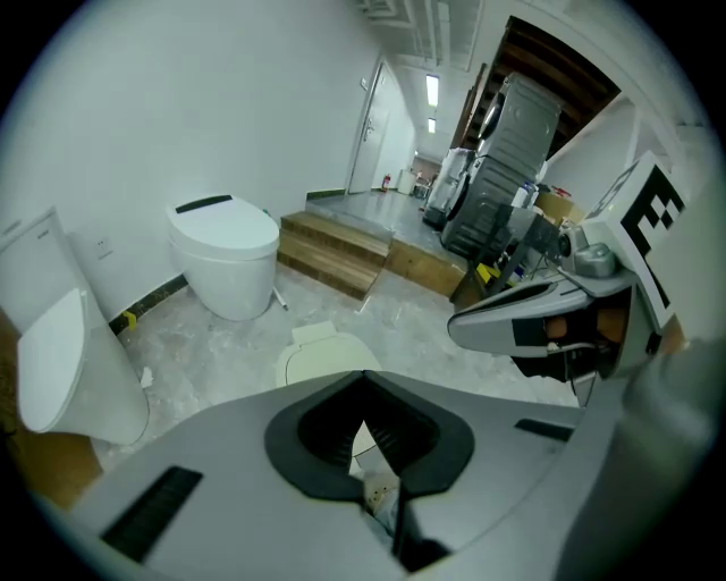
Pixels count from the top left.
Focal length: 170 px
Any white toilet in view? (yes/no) Yes.
